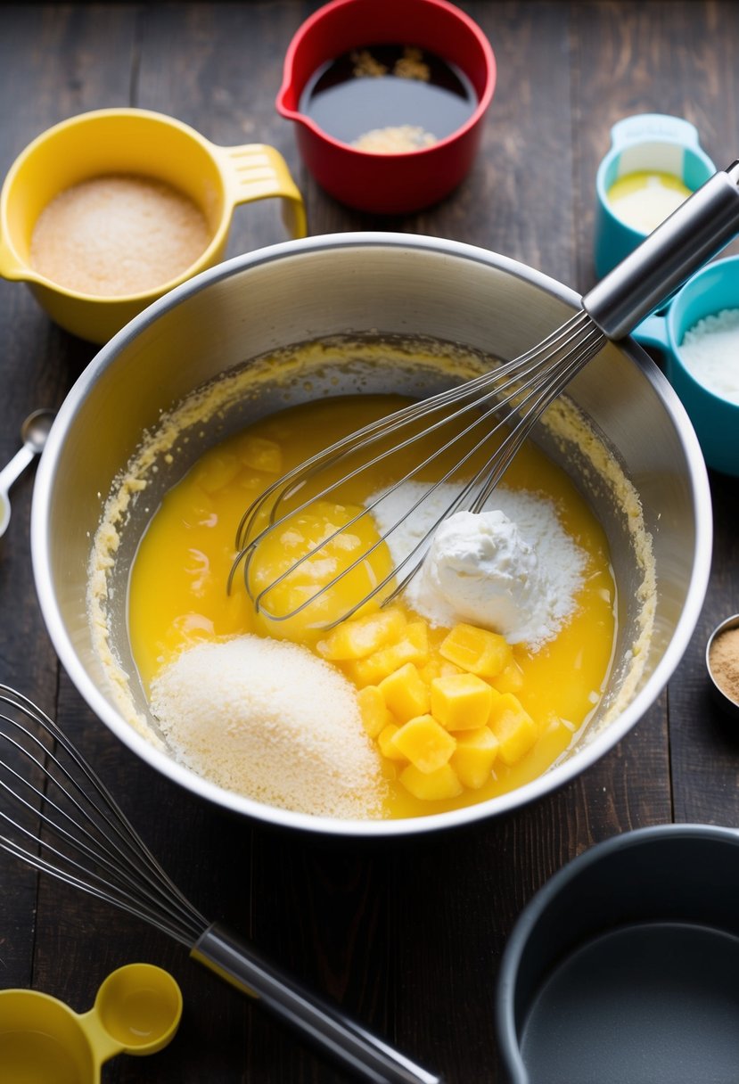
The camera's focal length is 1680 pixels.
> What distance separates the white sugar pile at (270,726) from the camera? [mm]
621
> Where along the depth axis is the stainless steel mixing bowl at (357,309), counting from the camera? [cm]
68.2
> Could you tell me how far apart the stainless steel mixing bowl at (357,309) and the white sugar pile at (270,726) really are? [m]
0.177
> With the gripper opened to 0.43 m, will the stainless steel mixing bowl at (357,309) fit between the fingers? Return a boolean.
true
